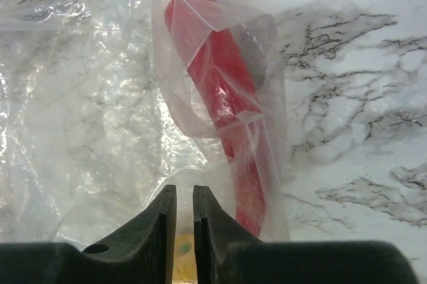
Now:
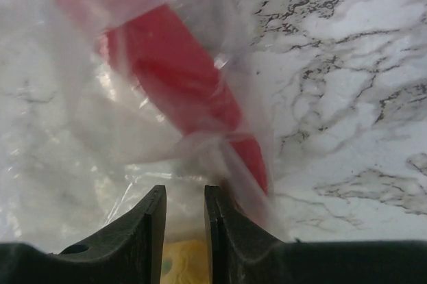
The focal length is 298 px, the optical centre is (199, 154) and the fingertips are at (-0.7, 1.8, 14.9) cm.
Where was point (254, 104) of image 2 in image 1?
[273, 118]
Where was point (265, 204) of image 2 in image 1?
[276, 203]
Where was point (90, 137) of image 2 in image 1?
[140, 136]
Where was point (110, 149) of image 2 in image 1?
[155, 146]
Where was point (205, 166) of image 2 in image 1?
[230, 165]
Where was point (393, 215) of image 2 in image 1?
[381, 221]
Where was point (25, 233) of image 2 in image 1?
[65, 217]
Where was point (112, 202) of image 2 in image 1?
[147, 193]
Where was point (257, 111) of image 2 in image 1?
[275, 124]
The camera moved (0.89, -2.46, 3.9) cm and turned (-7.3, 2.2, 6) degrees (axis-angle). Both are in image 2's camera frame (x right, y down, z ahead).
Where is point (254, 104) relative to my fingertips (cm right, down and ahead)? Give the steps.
In image 1: (273, 118)
Lens distortion: small
With the camera's turn undone = (273, 118) rotated by (7.3, -2.2, -6) degrees = (256, 72)
Parallax in y = 72 - 104 = -32 px
Pixels from centre = 72 - 154 = -82 px
Depth = (focal length * move down - pixels from centre * move ahead) / parallax = (298 * (-2.46) - (-82) * 3.9) / (-32) = (-733.08 - (-319.8)) / (-32) = -413.28 / (-32) = 12.9 cm
Right of the camera = (x - centre x) * depth / focal length = (254 - 199) * 12.9 / 298 = 2.4 cm
Down from the camera = (y - centre y) * depth / focal length = (104 - 154) * 12.9 / 298 = -2.2 cm
From the fingertips = (right, down, depth) - fingertips = (2.4, -2.2, 12.9) - (-0.7, 1.8, 14.9) = (3.1, -4.0, -2.0) cm
Between the fingers? no
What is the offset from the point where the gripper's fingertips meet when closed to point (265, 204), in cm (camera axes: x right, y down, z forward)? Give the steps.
In image 1: (276, 203)
Lens distortion: small
With the camera's turn undone = (276, 203) rotated by (7.3, -2.2, -6) degrees = (266, 157)
Parallax in y = 157 - 204 = -47 px
Pixels from centre = 157 - 154 = 3 px
Depth = (focal length * move down - pixels from centre * move ahead) / parallax = (298 * (-2.46) - 3 * 3.9) / (-47) = (-733.08 - 11.7) / (-47) = -744.78 / (-47) = 15.8 cm
Right of the camera = (x - centre x) * depth / focal length = (265 - 199) * 15.8 / 298 = 3.5 cm
Down from the camera = (y - centre y) * depth / focal length = (204 - 154) * 15.8 / 298 = 2.7 cm
From the fingertips = (right, down, depth) - fingertips = (3.5, 2.7, 15.8) - (-0.7, 1.8, 14.9) = (4.2, 0.9, 0.9) cm
Between the fingers? maybe
